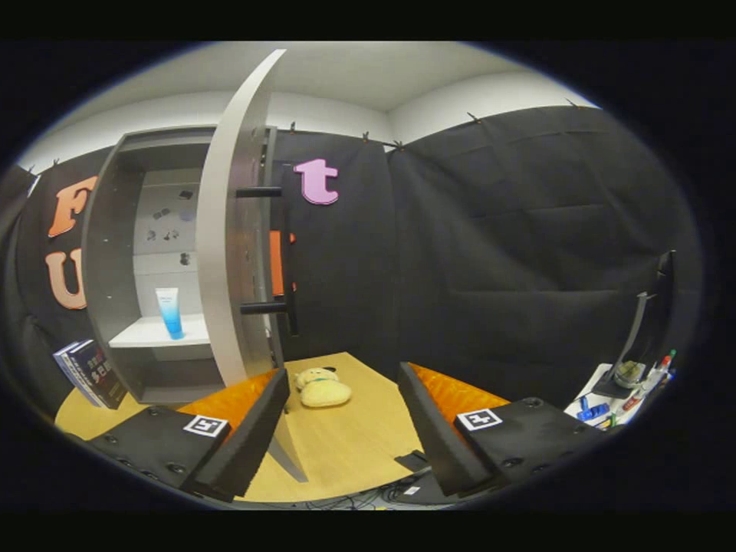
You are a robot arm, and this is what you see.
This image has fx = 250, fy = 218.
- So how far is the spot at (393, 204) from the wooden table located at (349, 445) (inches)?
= 49.4
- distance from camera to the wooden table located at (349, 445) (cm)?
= 46.9
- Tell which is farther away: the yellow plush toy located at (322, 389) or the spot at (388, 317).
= spot at (388, 317)
